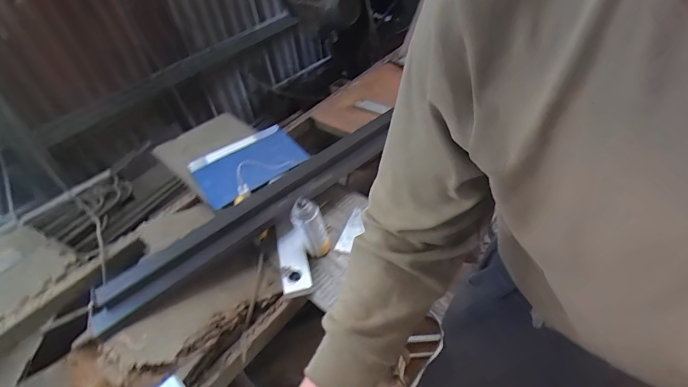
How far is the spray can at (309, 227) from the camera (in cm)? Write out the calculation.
Opposite edges: (296, 200), (327, 253)
Actual span ≈ 13.8 cm
Span in pixels = √((327 - 296)² + (253 - 200)²) = 61 px
Focal length ≈ 380 px
Distance = focal length × actual span / span in pixels = 380 × 13.8 / 61 = 86.0 cm
